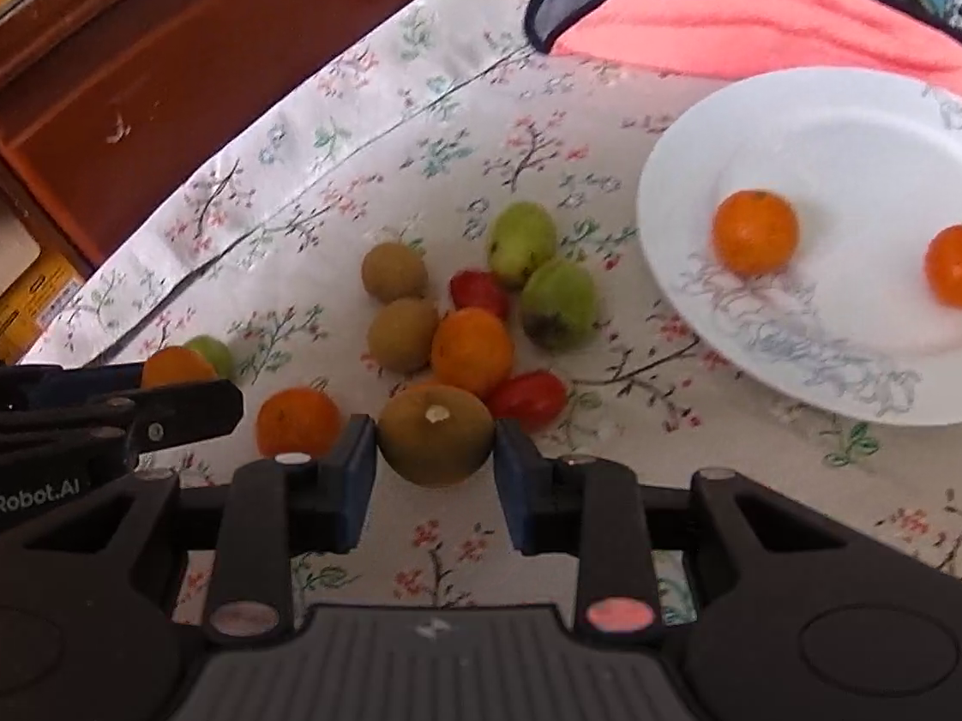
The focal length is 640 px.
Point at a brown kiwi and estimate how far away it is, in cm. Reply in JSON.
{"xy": [432, 429], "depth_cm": 13.7}
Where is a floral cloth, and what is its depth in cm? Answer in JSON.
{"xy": [437, 123], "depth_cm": 37.1}
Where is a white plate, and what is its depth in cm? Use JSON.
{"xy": [880, 159], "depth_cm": 23.7}
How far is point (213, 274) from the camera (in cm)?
34.5
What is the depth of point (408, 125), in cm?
38.2
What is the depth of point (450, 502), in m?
0.209
